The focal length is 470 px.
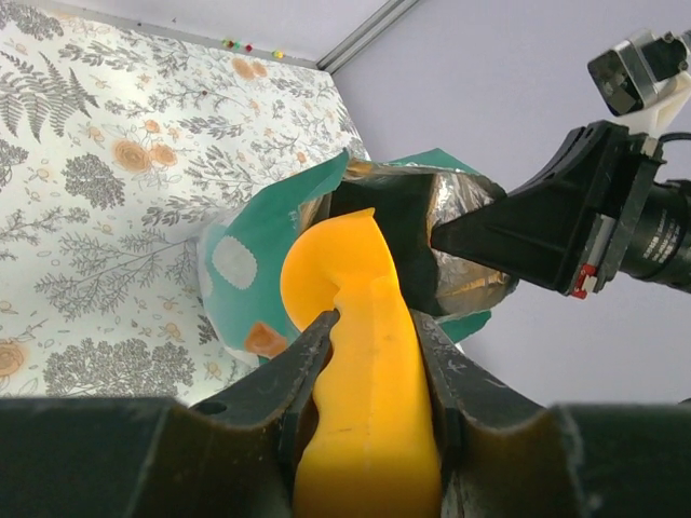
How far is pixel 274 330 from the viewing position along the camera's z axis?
0.315 metres

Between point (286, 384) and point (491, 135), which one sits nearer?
point (286, 384)

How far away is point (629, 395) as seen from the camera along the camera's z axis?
2.575 feet

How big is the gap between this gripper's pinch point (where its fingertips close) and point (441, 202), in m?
0.145

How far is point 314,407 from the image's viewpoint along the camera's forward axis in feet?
0.278

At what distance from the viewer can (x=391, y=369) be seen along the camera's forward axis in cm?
9.5

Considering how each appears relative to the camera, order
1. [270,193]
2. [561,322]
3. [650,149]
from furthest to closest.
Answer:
[561,322] → [270,193] → [650,149]

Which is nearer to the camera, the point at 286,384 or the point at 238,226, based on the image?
the point at 286,384

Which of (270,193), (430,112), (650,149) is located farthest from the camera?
(430,112)

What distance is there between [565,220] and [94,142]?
476mm

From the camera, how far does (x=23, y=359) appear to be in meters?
0.388

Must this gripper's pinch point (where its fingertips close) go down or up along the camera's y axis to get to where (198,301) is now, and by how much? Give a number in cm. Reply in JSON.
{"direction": "down", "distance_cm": 2.7}

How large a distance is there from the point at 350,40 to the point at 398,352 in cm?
93.9

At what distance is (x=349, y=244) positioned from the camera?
179mm

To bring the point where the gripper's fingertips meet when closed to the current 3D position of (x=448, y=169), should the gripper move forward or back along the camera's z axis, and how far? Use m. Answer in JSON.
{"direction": "forward", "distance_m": 0.121}

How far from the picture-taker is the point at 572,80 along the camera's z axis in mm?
738

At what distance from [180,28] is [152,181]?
0.940 ft

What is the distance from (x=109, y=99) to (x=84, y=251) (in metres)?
0.196

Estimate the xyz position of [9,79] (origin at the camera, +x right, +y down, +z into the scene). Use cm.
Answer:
(-32.4, -17.4, 47.4)

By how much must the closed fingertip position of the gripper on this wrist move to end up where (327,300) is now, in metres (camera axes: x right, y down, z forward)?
(-0.016, -0.005, 0.025)

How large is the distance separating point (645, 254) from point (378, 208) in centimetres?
15.8

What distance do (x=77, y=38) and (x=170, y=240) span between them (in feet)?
0.836

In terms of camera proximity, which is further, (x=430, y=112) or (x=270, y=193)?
(x=430, y=112)

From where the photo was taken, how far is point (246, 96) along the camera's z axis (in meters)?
0.731

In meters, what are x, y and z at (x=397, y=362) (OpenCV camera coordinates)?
(0.011, 0.022, 0.098)

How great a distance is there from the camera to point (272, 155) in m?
0.719

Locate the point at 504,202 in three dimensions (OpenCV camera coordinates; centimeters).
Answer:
(9.6, -3.4, 27.2)
